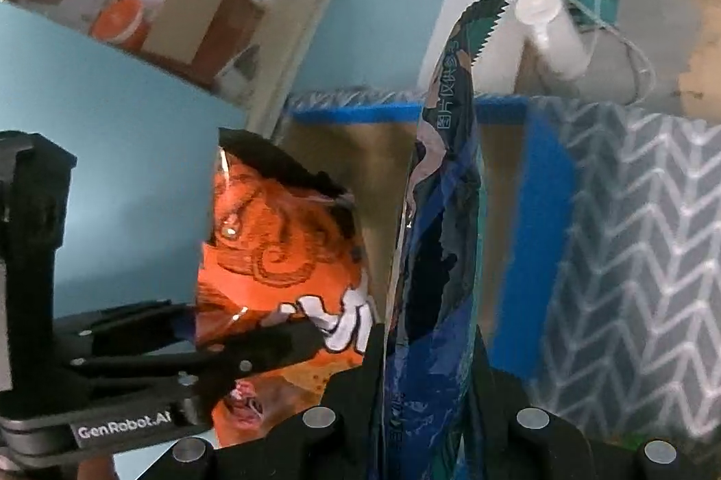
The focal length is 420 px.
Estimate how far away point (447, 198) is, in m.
0.081
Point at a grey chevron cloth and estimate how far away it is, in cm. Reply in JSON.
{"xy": [679, 235], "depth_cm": 25.8}
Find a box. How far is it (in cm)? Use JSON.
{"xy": [371, 146], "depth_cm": 38.7}
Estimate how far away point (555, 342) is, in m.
0.292
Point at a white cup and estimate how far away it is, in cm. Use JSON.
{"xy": [552, 30], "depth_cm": 87.3}
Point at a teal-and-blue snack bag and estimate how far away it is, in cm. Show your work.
Location: (439, 283)
Endpoints: (392, 317), (475, 328)
Size in the image = √((475 − 392)² + (328 − 317)²) = 84 px
Actual size ≈ 1.6 cm
Depth = focal length × actual size / size in the image = 420 × 1.6 / 84 = 8.0 cm
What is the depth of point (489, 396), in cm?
8.5
